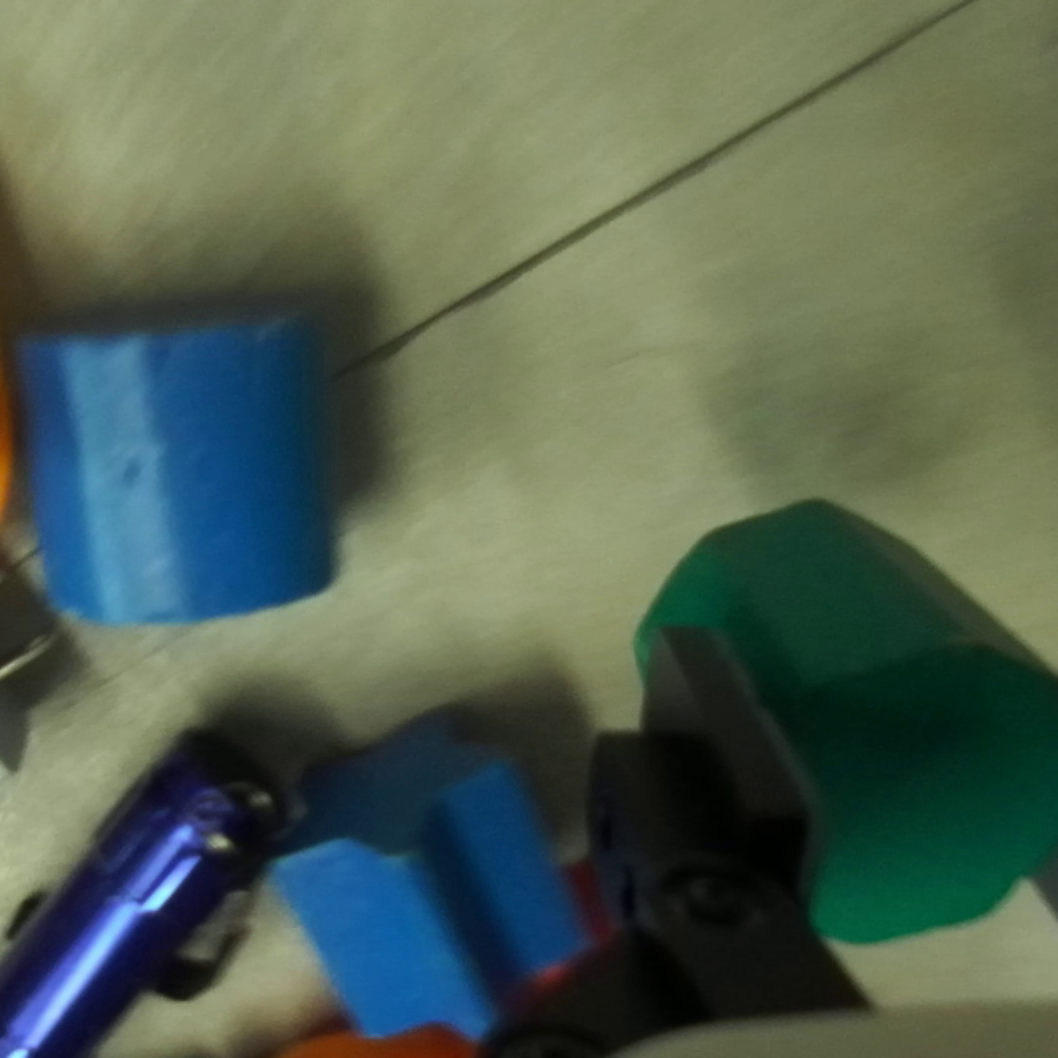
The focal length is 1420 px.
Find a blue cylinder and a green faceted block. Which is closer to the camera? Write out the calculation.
Blue cylinder: pixel (178, 469), depth ≈ 19.3 cm
Green faceted block: pixel (921, 708), depth ≈ 14.6 cm
Depths: 14.6 < 19.3
Closer: green faceted block
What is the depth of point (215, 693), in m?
0.242
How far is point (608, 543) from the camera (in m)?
0.237
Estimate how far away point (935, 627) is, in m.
0.147
